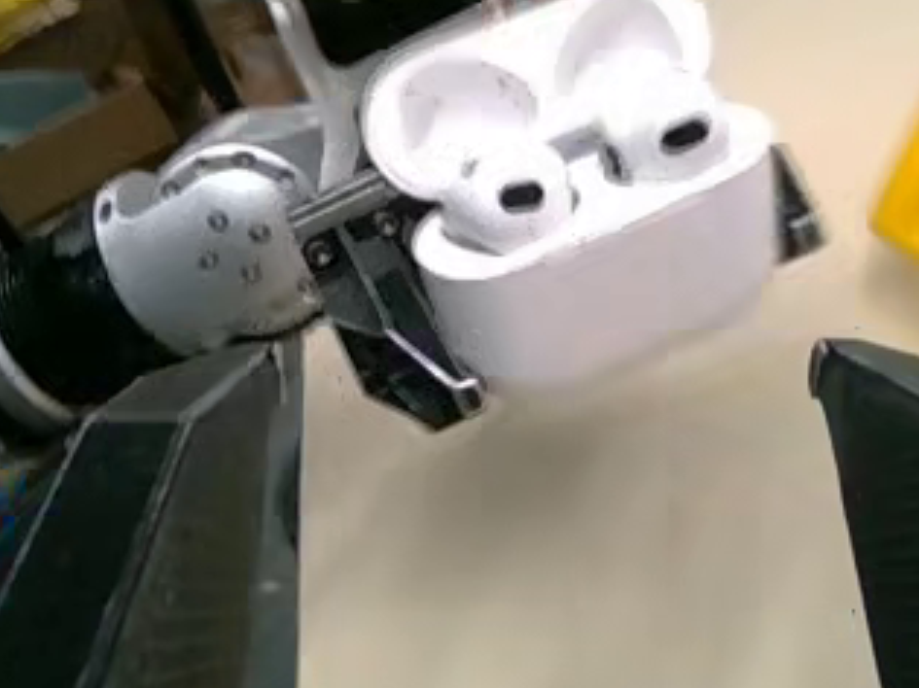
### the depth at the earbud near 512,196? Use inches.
approximately 8.0 inches

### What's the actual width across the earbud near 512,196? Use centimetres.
approximately 2.4 centimetres

